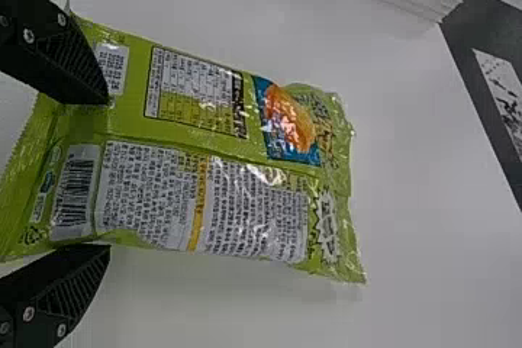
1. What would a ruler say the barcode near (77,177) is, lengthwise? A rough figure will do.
3 centimeters
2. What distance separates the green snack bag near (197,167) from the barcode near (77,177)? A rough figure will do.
6 centimeters
